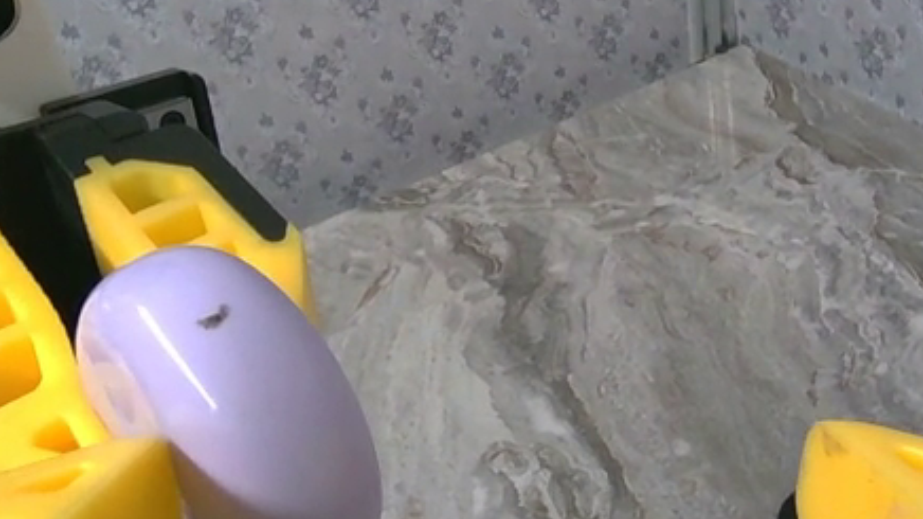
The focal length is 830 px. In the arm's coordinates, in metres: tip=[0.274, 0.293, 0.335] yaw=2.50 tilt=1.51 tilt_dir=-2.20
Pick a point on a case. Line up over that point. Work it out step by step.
Case: at (233, 431)
Where the gripper would land: below the picture
Offset right in the picture: about -0.026 m
Offset up in the picture: about -0.002 m
Picture right, in the arm's axes = (cos(yaw), sin(yaw)) = (cos(2.50), sin(2.50)) = (-0.801, 0.598)
Picture up, in the arm's axes = (-sin(yaw), cos(yaw)) = (-0.598, -0.801)
Move = offset right * picture right + offset up * picture up = -0.026 * (-0.801, 0.598) + (-0.002) * (-0.598, -0.801) = (0.022, -0.014) m
Target = tip + move = (0.274, 0.293) + (0.022, -0.014) = (0.296, 0.279) m
Distance to move = sqrt(0.022^2 + (-0.014)^2) = 0.026 m
Lined up already (within 0.02 m)? 0.026 >= 0.02, so no
